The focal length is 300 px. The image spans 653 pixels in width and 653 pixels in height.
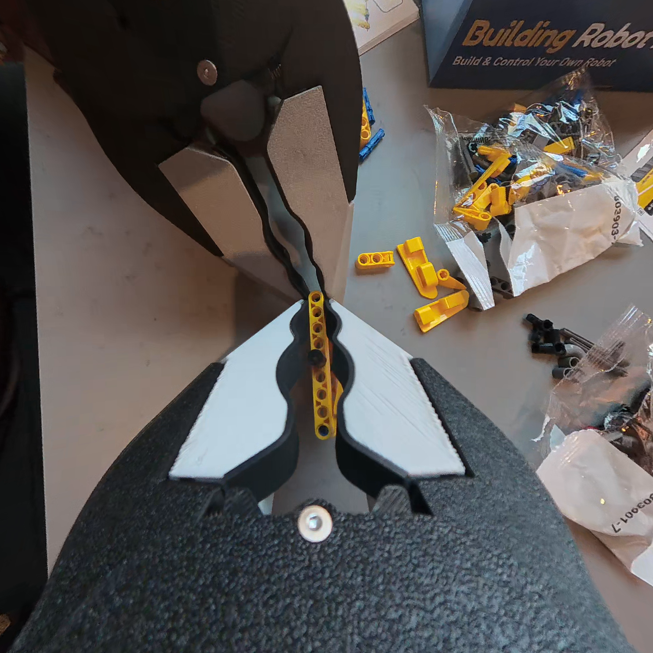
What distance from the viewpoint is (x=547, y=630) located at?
0.132 feet

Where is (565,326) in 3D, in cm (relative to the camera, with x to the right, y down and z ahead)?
(15.5, 0.0, 19.8)

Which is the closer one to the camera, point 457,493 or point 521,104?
point 457,493

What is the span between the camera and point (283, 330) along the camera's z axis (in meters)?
0.111

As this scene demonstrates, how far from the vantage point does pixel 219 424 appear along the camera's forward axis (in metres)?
0.073

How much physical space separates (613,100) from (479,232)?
0.152 metres

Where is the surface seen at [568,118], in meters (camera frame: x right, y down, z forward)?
(0.148, -0.127, 0.190)

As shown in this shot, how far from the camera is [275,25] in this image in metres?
0.087

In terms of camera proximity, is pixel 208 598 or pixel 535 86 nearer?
pixel 208 598

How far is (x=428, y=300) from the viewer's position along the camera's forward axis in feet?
0.618

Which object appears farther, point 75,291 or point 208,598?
point 75,291

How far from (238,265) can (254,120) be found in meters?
0.059

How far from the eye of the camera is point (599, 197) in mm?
171

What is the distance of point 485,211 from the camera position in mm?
191

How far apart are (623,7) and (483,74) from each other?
65 millimetres

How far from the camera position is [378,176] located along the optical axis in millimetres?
194

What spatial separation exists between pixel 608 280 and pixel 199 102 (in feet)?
0.850

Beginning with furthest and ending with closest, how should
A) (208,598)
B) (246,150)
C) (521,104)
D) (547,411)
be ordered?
(521,104) > (547,411) > (246,150) > (208,598)

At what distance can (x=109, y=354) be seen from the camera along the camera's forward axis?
16.1cm

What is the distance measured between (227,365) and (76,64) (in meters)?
0.098

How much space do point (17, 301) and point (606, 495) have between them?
437 mm

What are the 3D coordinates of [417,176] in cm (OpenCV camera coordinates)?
(5.9, -9.8, 19.8)

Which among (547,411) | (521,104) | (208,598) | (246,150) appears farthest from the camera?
(521,104)
